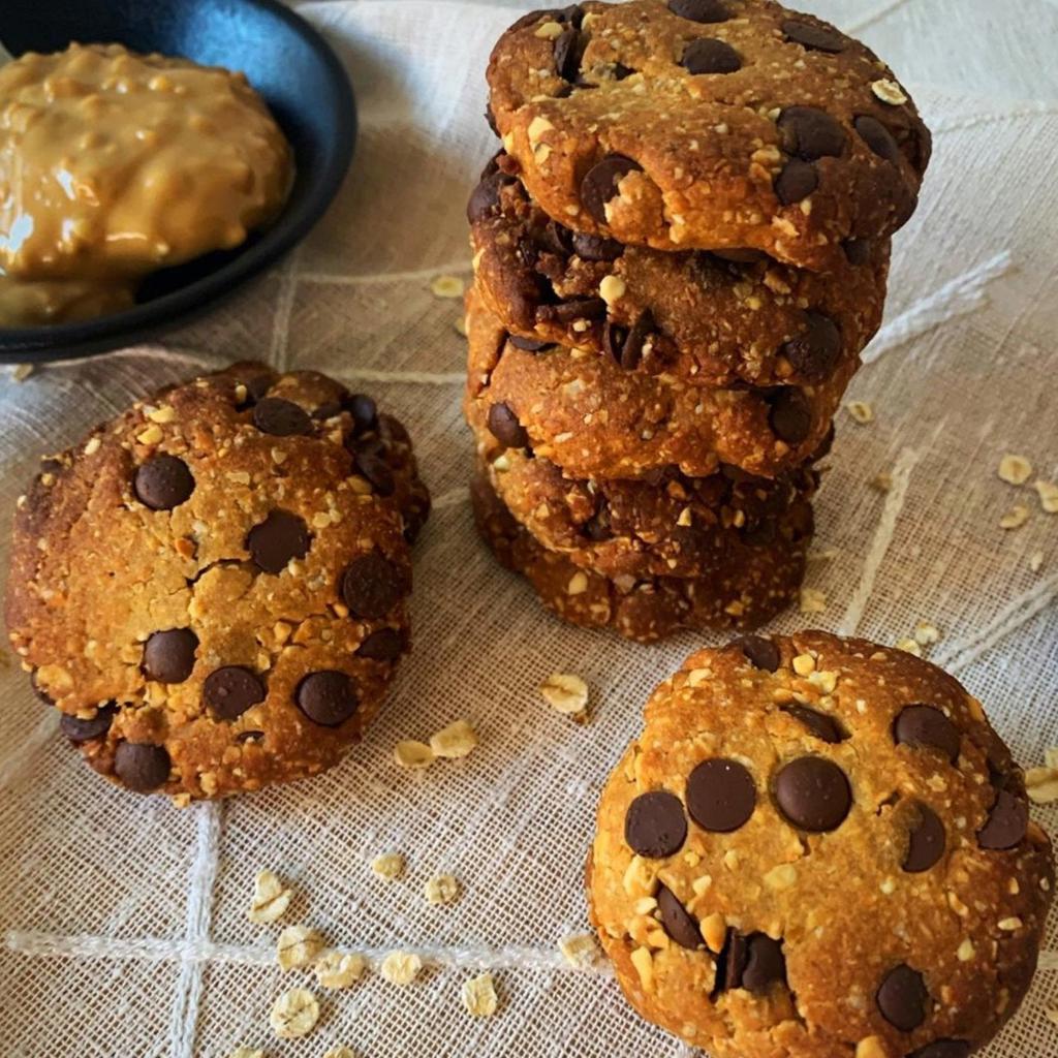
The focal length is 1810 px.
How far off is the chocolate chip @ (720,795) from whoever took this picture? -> approx. 24.8 cm
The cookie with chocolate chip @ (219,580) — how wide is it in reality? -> approx. 6.3 cm
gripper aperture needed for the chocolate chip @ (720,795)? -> approx. 1.0 cm
